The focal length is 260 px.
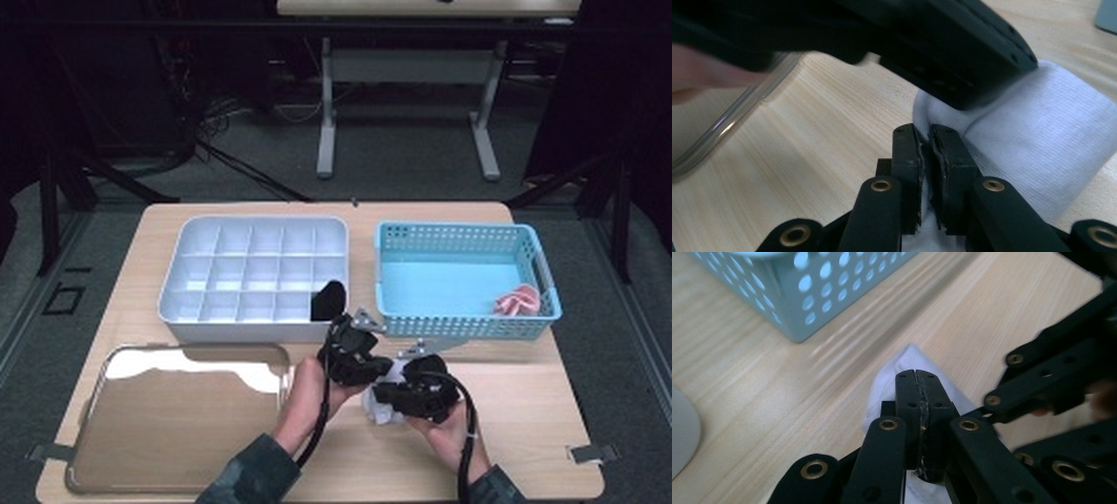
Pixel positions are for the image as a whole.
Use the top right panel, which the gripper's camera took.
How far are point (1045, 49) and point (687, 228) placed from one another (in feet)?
0.81

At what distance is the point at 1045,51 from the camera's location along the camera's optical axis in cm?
13.9

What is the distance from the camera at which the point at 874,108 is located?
161mm

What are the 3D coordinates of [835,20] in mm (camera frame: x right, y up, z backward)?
(-11, 20, -49)

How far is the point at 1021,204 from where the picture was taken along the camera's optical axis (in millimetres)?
58

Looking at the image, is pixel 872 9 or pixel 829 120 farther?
pixel 829 120

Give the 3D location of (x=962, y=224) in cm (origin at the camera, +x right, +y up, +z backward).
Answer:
(1.9, -2.8, -7.1)

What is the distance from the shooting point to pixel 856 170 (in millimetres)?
147

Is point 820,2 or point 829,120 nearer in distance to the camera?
point 820,2

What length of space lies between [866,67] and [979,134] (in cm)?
11.2

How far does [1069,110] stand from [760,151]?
17.9cm

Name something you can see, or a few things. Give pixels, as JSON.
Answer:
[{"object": "white sock", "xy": [1053, 149]}]

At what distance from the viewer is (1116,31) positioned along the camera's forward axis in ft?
0.42

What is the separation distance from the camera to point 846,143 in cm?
15.7

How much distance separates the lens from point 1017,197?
0.06 metres

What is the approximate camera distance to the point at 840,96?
6.85 inches

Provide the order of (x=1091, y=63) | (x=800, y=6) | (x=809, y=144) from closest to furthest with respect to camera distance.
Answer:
(x=800, y=6) → (x=1091, y=63) → (x=809, y=144)
